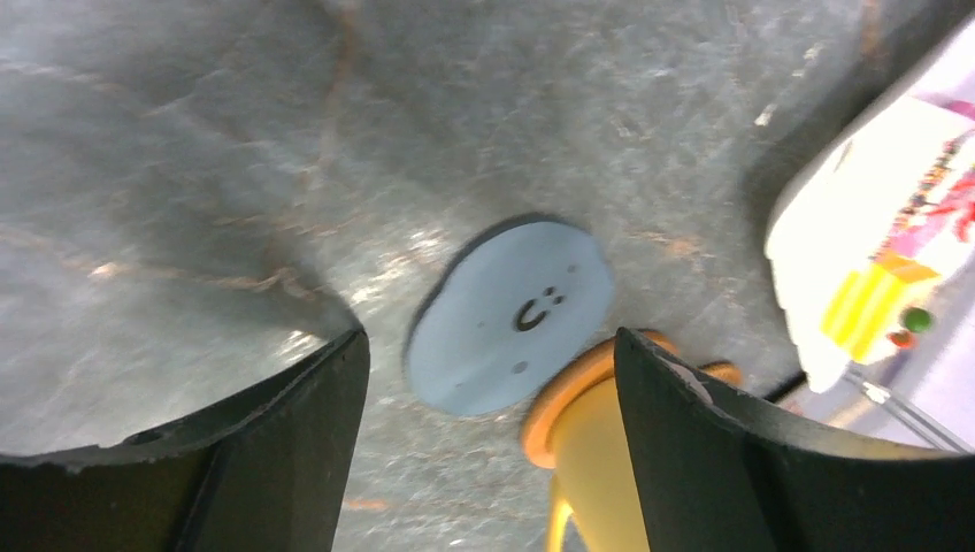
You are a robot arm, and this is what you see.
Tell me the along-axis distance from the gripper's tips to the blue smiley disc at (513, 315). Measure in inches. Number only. 1
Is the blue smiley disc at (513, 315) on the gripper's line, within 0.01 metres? No
